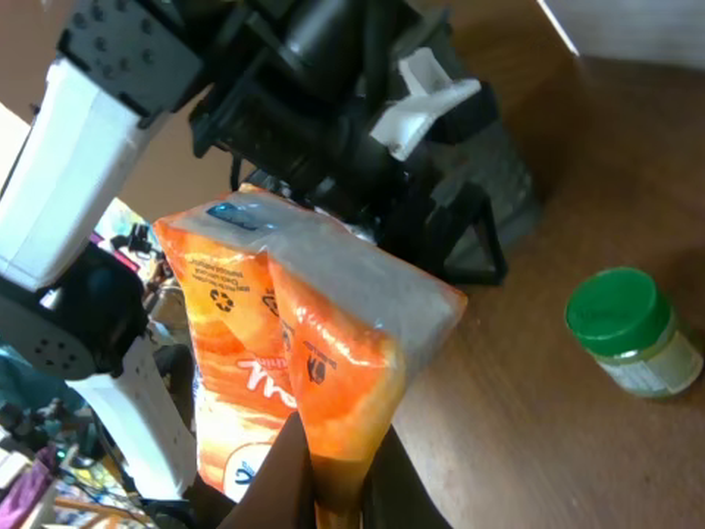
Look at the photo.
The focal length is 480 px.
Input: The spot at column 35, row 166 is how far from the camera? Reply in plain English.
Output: Depth: 285 mm.
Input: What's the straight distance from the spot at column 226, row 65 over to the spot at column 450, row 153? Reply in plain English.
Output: About 360 mm, straight-line.
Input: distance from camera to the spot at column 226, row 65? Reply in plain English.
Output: The spot at column 226, row 65 sits about 247 mm away.
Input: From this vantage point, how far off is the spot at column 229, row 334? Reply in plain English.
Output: About 108 mm from the camera.
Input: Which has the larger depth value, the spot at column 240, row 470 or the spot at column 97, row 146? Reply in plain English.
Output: The spot at column 97, row 146, I'd say.
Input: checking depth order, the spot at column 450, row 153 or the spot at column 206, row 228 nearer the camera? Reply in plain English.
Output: The closer one is the spot at column 206, row 228.
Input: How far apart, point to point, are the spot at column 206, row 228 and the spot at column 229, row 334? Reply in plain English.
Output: I'd say 25 mm.
